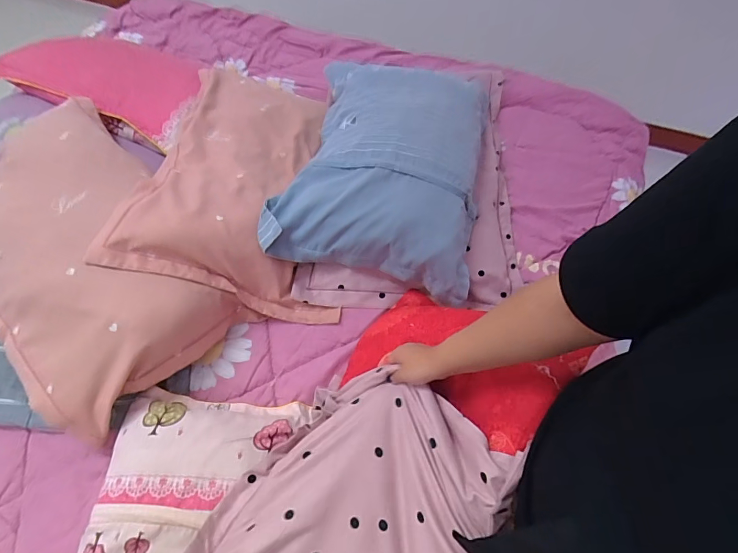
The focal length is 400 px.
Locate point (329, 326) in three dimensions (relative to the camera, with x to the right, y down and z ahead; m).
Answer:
(-0.082, 0.104, 0.821)

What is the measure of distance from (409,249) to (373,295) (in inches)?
5.29

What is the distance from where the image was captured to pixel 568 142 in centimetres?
103.1

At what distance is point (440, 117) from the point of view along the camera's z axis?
0.872 metres

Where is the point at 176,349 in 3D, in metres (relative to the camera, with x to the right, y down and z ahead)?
(-0.352, 0.133, 0.717)

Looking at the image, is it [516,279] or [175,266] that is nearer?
[175,266]

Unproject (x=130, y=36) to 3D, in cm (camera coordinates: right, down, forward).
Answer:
(-78.7, -78.8, 131.7)

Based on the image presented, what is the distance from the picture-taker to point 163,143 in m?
0.924

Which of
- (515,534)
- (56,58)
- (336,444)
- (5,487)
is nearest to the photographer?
(515,534)

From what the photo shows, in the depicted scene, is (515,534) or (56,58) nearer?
(515,534)

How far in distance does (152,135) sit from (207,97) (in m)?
0.168

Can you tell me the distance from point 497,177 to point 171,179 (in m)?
0.720

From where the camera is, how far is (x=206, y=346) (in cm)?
74.7

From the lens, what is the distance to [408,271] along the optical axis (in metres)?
0.800

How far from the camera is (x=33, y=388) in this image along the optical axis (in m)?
0.648

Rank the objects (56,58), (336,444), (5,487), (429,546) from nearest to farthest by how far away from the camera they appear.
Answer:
(429,546) → (336,444) → (5,487) → (56,58)

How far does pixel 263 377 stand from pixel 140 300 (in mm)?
264

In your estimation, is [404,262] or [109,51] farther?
[109,51]

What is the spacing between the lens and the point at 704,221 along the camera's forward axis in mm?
394

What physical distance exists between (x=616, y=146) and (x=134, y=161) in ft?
3.743

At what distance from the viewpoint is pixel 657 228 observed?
40.5 centimetres

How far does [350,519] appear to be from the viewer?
54.8 cm

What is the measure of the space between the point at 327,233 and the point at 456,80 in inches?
20.76
